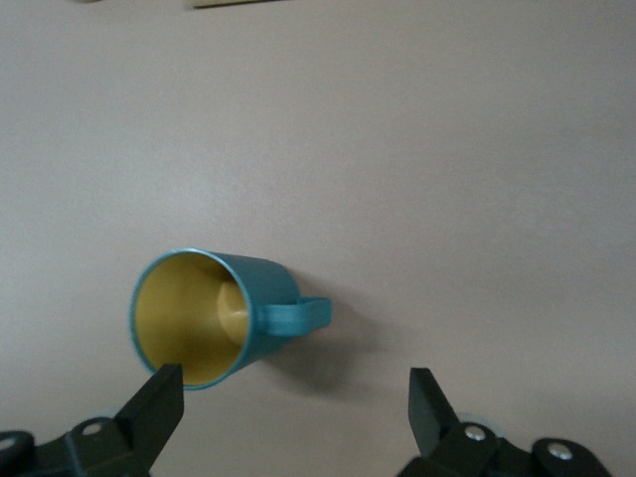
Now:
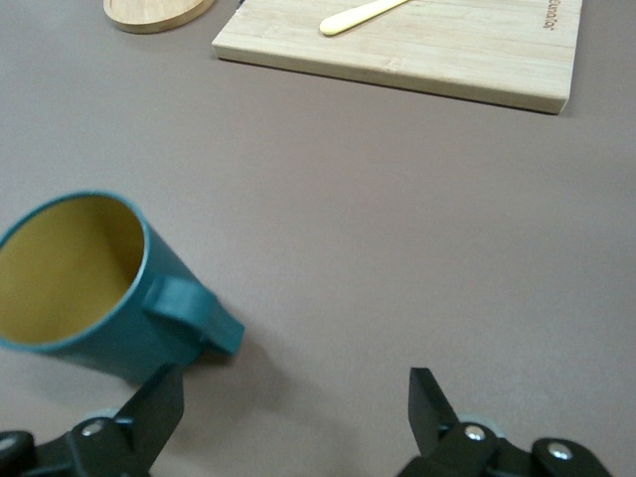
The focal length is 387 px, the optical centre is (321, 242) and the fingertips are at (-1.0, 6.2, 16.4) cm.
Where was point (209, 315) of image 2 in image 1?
[309, 323]
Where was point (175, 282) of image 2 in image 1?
[275, 309]
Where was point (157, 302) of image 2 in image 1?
[268, 328]
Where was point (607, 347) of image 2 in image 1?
out of view
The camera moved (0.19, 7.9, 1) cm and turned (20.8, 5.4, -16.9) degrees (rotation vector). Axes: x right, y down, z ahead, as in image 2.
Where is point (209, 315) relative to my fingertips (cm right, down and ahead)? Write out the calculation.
Match in image 1: (309, 323)
Lens distortion: small
With the camera's turn undone = (309, 323) rotated by (-20.8, -5.4, 16.9) degrees = (217, 475)
Disparity in y = 475 - 315 = 160 px
Pixels from centre = 475 - 242 = 233 px
Depth = (focal length · move down - pixels from centre · move ahead) / disparity = (387 · 7.9 - 233 · 1) / 160 = (3057.3 - 233) / 160 = 2824.3 / 160 = 17.7 cm
Right of the camera = (x - centre x) · depth / focal length = (209 - 321) · 17.7 / 387 = -5.1 cm
Down from the camera = (y - centre y) · depth / focal length = (315 - 242) · 17.7 / 387 = 3.3 cm
Offset = (right, down, depth) - fingertips = (-5.1, 3.3, 17.7) - (-1.0, 6.2, 16.4) = (-4.1, -2.9, 1.3) cm
Between the fingers? no
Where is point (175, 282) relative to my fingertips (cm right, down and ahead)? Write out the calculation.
Match in image 1: (275, 309)
Lens distortion: small
With the camera's turn undone = (275, 309) rotated by (-20.8, -5.4, 16.9) degrees = (185, 446)
Disparity in y = 446 - 282 = 164 px
Pixels from centre = 446 - 242 = 204 px
Depth = (focal length · move down - pixels from centre · move ahead) / disparity = (387 · 7.9 - 204 · 1) / 164 = (3057.3 - 204) / 164 = 2853.3 / 164 = 17.4 cm
Right of the camera = (x - centre x) · depth / focal length = (175 - 321) · 17.4 / 387 = -6.6 cm
Down from the camera = (y - centre y) · depth / focal length = (282 - 242) · 17.4 / 387 = 1.8 cm
Offset = (right, down, depth) - fingertips = (-6.6, 1.8, 17.4) - (-1.0, 6.2, 16.4) = (-5.6, -4.4, 1.0) cm
Between the fingers? no
